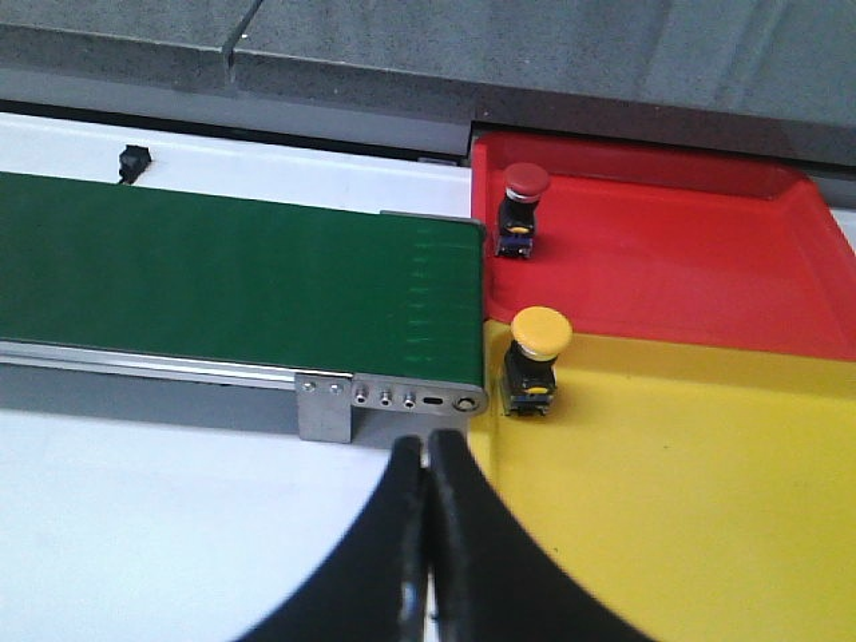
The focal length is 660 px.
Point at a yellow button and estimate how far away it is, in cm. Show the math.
Position in the image: (542, 331)
Edges: (521, 310), (561, 350)
Apparent size = √((561 − 521)² + (350 − 310)²) = 57 px
Actual size ≈ 3.6 cm
Depth = focal length × actual size / apparent size = 660 × 3.6 / 57 = 41.7 cm
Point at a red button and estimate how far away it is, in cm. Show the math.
Position in the image: (527, 179)
Edges: (506, 180), (549, 180)
Apparent size = 549 − 506 = 43 px
Actual size ≈ 3.4 cm
Depth = focal length × actual size / apparent size = 660 × 3.4 / 43 = 52.2 cm
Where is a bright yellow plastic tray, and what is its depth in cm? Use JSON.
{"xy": [685, 475], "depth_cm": 43.1}
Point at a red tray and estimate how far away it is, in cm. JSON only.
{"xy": [678, 246], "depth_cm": 59.3}
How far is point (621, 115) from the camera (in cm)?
59.2
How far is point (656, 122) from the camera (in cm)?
59.4
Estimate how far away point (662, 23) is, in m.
0.70
